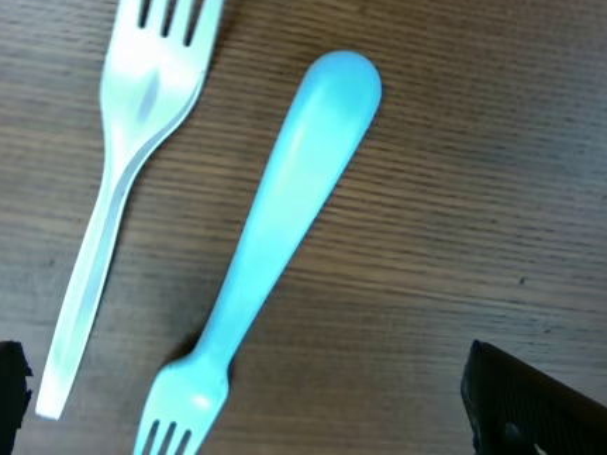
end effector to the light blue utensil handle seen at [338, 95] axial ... 6 centimetres
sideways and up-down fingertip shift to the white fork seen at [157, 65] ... left by 2 centimetres, up by 5 centimetres
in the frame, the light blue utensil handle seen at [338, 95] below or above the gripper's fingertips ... above
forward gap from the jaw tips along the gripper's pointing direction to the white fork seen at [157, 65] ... 6 centimetres
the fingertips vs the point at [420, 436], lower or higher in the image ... higher
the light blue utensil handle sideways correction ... right by 3 centimetres
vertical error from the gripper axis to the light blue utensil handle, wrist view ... up by 4 centimetres
